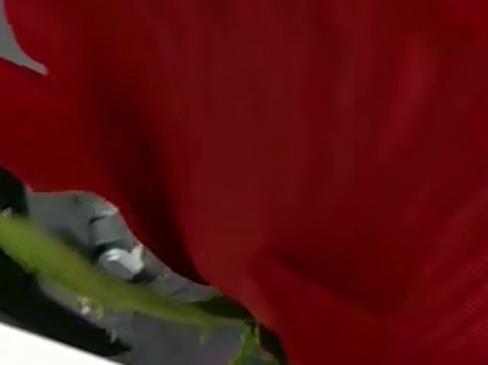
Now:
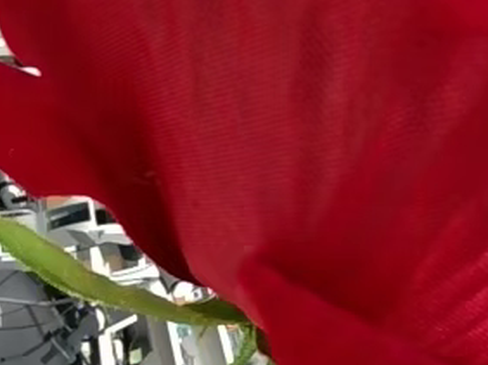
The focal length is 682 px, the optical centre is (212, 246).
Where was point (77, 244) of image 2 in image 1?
hidden
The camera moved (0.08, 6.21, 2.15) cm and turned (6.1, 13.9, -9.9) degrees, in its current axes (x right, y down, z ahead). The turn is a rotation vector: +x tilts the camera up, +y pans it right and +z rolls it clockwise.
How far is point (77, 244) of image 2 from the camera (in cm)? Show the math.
In image 1: hidden, so can't triangulate
Estimated depth ≈ 231.8 cm
